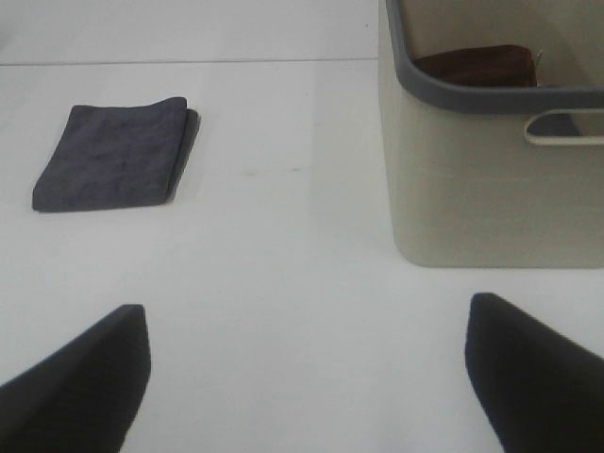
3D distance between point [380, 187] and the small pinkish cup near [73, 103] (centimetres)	no small pinkish cup in view
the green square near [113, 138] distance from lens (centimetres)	green square not visible
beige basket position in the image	[472, 180]
